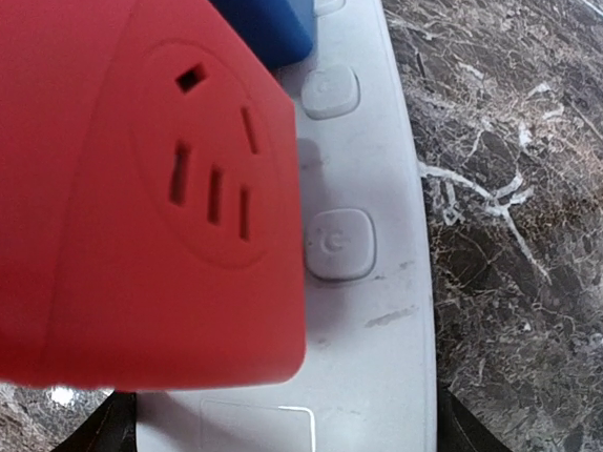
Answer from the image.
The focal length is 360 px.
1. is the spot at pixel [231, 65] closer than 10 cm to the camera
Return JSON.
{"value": true}
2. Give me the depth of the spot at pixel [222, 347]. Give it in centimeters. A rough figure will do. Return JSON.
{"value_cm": 4}
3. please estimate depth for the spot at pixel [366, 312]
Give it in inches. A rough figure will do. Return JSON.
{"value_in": 3}
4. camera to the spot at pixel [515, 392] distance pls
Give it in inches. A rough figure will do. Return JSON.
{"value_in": 5}
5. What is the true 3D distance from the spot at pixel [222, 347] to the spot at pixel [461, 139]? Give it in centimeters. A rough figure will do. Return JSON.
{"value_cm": 16}
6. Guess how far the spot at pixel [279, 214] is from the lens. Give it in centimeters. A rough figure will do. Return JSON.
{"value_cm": 6}
